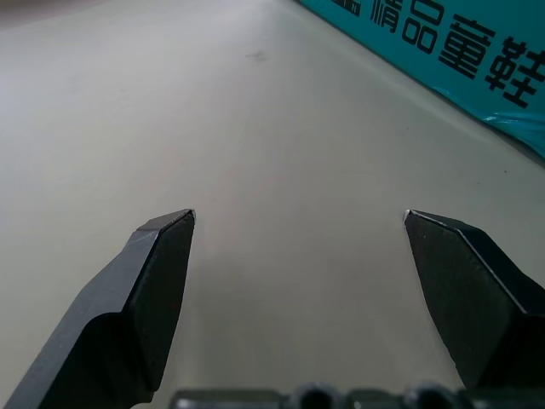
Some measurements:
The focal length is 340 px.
The distance between the lens and the spot at (488, 132) is 147 mm.
The spot at (160, 258) sits 73 mm from the camera.
Looking through the camera, the spot at (367, 75) is about 181 mm away.
The estimated depth of the spot at (412, 325) from the camera is 91 mm.
From the look of it, the spot at (170, 231) is 81 mm from the camera.
